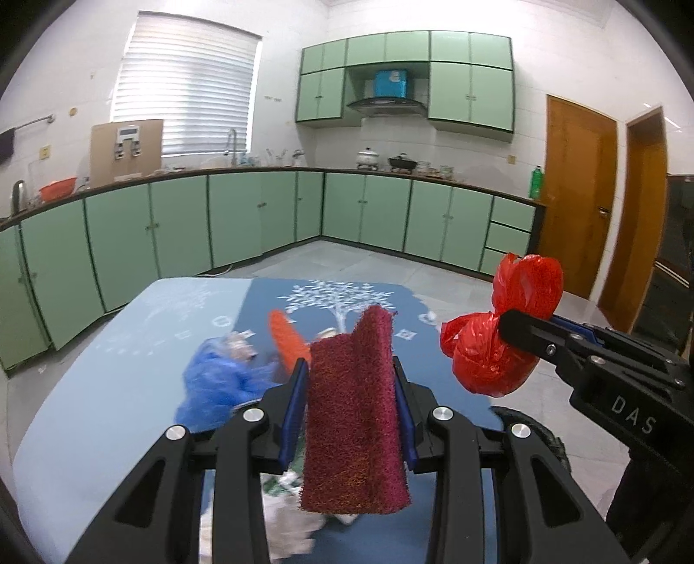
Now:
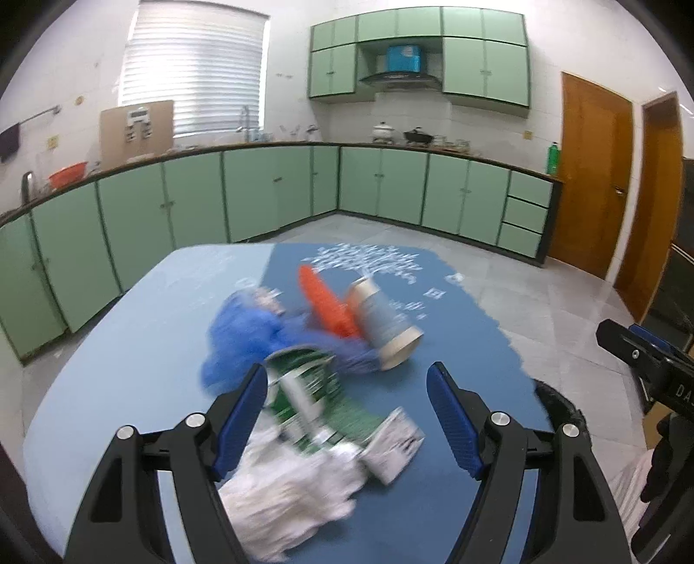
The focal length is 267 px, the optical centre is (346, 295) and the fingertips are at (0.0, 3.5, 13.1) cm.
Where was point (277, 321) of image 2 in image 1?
[245, 372]
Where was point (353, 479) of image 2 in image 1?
[314, 519]
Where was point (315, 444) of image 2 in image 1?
[282, 486]
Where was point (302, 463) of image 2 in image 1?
[267, 504]
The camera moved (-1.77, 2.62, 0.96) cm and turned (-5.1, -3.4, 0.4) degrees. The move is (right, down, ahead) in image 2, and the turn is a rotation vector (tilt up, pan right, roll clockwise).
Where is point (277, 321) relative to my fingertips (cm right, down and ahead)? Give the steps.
Match in image 1: (245, 372)
Lens distortion: too large to triangulate
Depth by eye ≈ 21.2 cm
Right of the camera ≈ -5.6 cm
Down from the camera ≈ 2.2 cm
From the fingertips = (right, down, depth) - fingertips = (-5.6, 2.2, 21.2) - (0.0, 3.5, 13.1) = (-5.6, -1.3, 8.1) cm
If I closed now, would that point be between the fingertips? no
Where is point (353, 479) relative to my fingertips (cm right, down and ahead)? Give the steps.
Match in image 1: (314, 519)
Lens distortion: too large to triangulate
Depth by eye ≈ 15.2 cm
Right of the camera ≈ 0.5 cm
Down from the camera ≈ 12.7 cm
From the fingertips = (right, down, depth) - fingertips = (0.5, 12.7, 15.2) - (0.0, 3.5, 13.1) = (0.5, 9.2, 2.1) cm
If I closed now, would that point be between the fingertips? no
